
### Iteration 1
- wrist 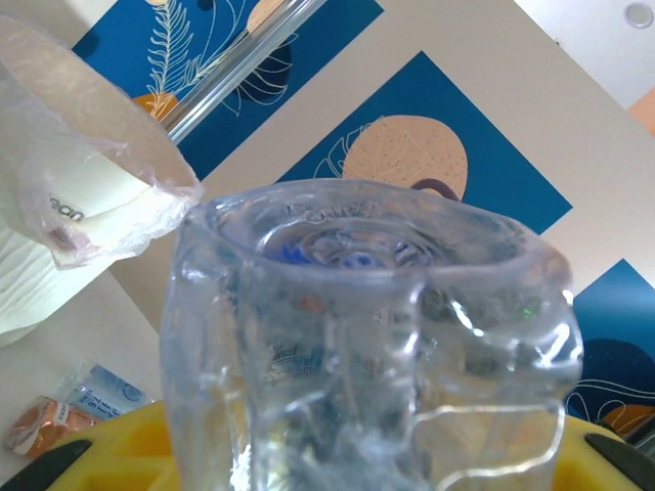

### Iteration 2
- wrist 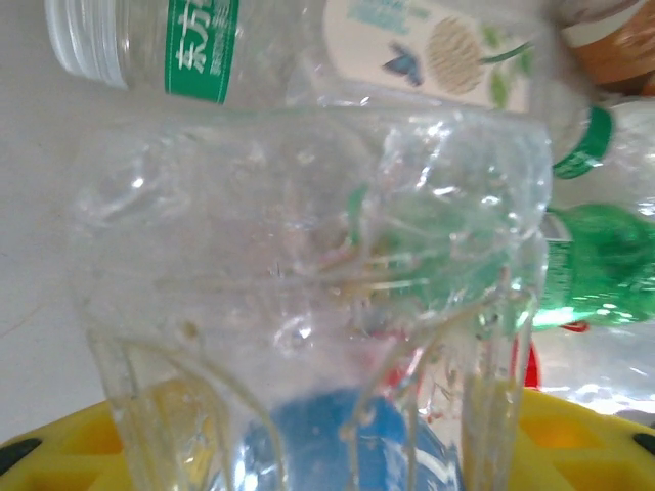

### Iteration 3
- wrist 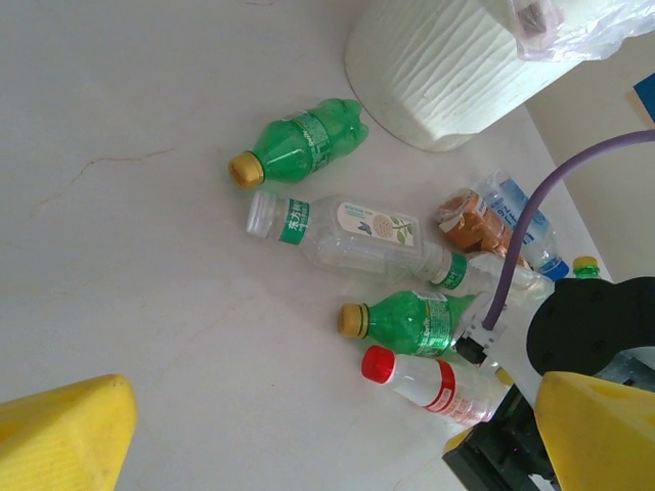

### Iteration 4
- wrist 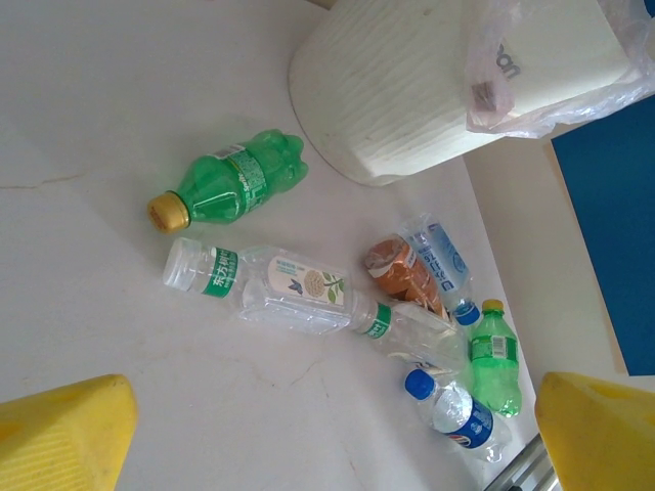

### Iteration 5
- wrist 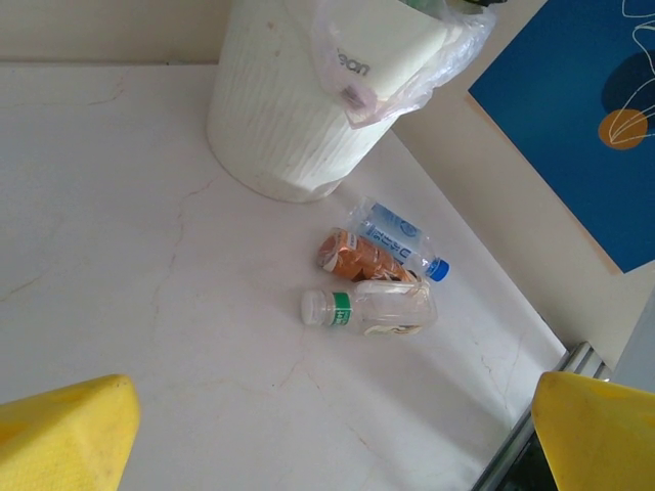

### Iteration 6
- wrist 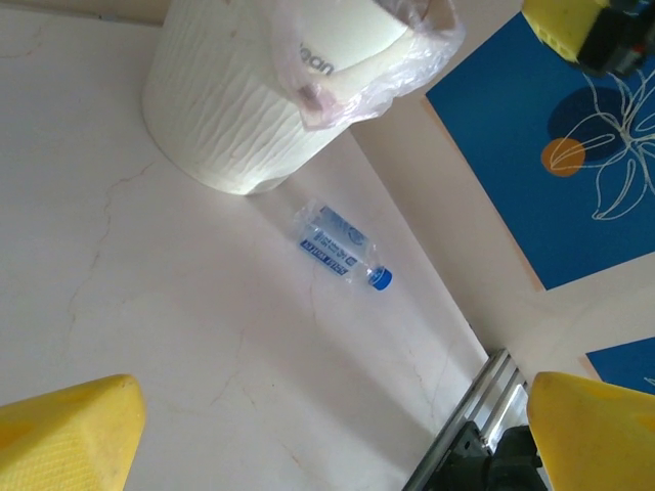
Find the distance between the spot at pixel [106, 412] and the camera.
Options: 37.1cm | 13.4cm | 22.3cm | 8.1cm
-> 8.1cm
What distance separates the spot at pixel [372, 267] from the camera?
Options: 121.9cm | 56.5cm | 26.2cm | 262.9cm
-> 56.5cm
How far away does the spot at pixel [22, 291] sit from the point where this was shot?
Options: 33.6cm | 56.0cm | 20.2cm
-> 33.6cm
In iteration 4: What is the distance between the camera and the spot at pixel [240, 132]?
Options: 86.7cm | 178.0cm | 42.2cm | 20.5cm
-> 42.2cm
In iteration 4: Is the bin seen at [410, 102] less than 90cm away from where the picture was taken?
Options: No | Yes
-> Yes
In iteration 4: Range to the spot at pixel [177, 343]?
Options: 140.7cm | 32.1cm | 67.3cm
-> 32.1cm
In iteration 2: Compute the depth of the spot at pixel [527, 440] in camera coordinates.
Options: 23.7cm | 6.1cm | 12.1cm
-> 6.1cm
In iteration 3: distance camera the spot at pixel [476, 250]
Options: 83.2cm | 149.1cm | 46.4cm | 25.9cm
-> 46.4cm
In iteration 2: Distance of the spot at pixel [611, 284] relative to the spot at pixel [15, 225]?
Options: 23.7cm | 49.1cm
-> 23.7cm
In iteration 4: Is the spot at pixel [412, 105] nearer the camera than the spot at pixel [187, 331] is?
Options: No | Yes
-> No
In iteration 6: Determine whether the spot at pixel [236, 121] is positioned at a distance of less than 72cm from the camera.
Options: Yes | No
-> Yes
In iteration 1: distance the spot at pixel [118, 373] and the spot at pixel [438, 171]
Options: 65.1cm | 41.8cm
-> 65.1cm
